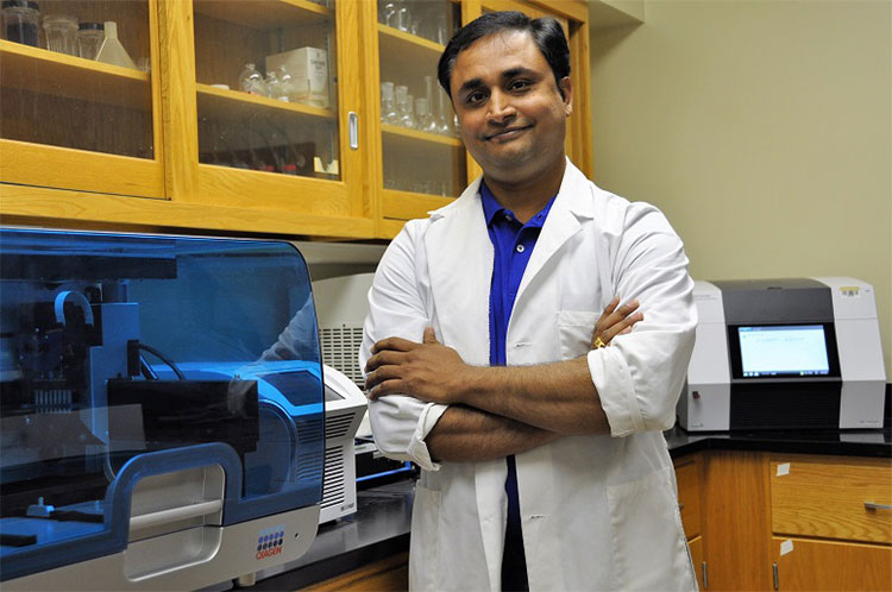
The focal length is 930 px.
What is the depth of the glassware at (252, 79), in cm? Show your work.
Edge pixels: (252, 63), (252, 94)
Real size ≈ 7.0 cm
Size in the image = 94 − 63 = 31 px
Distance = focal length × real size ÷ size in the image = 930 × 7.0 ÷ 31 = 210.0 cm
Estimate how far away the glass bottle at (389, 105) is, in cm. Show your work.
Edge pixels: (387, 81), (389, 123)
Real size ≈ 11.0 cm
Size in the image = √((389 − 387)² + (123 − 81)²) = 42 px
Distance = focal length × real size ÷ size in the image = 930 × 11.0 ÷ 42 = 243.6 cm
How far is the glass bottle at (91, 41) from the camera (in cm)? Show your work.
Edge pixels: (91, 22), (91, 60)
Real size ≈ 6.9 cm
Size in the image = 60 − 22 = 38 px
Distance = focal length × real size ÷ size in the image = 930 × 6.9 ÷ 38 = 168.9 cm
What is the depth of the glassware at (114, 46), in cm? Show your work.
Edge pixels: (115, 22), (115, 65)
Real size ≈ 8.2 cm
Size in the image = 65 − 22 = 43 px
Distance = focal length × real size ÷ size in the image = 930 × 8.2 ÷ 43 = 177.3 cm
